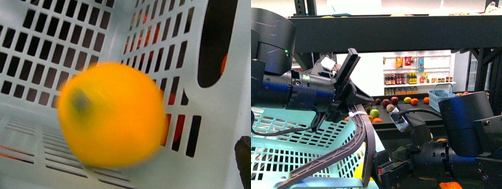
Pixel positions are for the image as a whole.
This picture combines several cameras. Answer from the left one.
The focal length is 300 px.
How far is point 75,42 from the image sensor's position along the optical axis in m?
0.34

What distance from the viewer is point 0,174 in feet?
0.39

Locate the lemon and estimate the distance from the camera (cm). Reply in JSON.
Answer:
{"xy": [111, 114], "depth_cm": 19.3}

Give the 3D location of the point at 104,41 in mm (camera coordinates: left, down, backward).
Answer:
(25, -61, -341)

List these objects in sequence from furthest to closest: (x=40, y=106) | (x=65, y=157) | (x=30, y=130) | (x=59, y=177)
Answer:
(x=40, y=106), (x=30, y=130), (x=65, y=157), (x=59, y=177)

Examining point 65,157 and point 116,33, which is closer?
point 65,157

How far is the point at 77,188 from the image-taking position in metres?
0.14

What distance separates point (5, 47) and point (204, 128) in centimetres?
22.1

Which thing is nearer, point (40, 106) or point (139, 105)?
point (139, 105)

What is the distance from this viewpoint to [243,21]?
0.17 m

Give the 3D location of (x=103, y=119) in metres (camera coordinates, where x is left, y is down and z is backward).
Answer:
(0.014, 0.016, -0.193)

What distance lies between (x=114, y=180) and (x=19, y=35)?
0.712 feet

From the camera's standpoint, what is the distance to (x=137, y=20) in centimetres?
32.9

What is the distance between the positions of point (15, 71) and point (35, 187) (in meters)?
0.23

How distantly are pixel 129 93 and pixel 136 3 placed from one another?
0.597 feet

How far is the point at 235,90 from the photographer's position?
16.8 centimetres

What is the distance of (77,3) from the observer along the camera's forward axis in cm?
32.9

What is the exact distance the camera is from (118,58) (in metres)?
0.34
